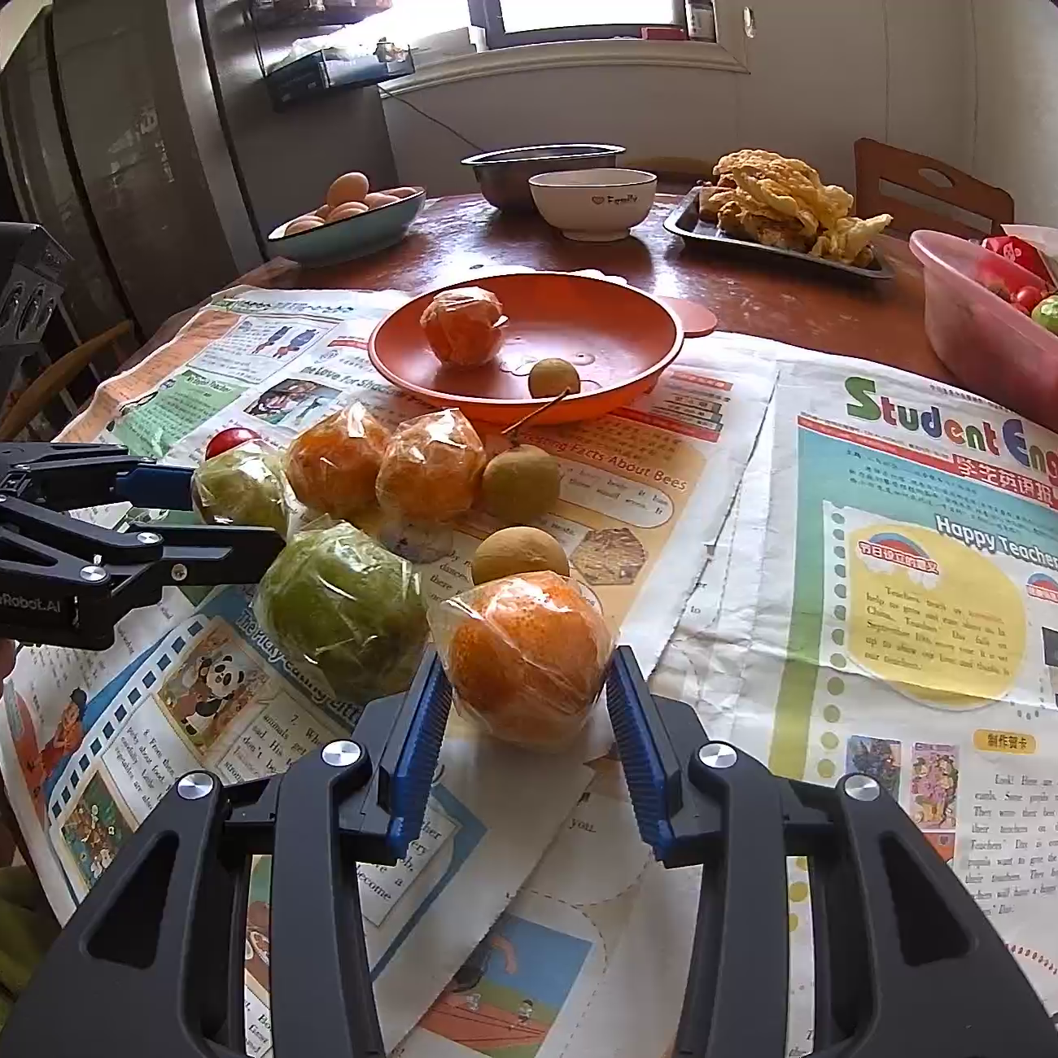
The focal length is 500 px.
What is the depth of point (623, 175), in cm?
38.7
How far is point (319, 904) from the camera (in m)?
0.045
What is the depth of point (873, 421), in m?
0.190
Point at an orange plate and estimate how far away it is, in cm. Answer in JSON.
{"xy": [608, 328], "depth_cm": 24.4}
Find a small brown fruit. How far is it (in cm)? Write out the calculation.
Position in the image: (518, 548)
Edge pixels: (472, 558), (562, 549)
Apparent size = sqrt((562 - 472)**2 + (558 - 549)**2) = 90 px
True size ~ 2.5 cm
Depth = focal length * true size / apparent size = 500 * 2.5 / 90 = 13.9 cm
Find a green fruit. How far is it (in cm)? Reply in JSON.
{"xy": [341, 604], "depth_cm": 11.4}
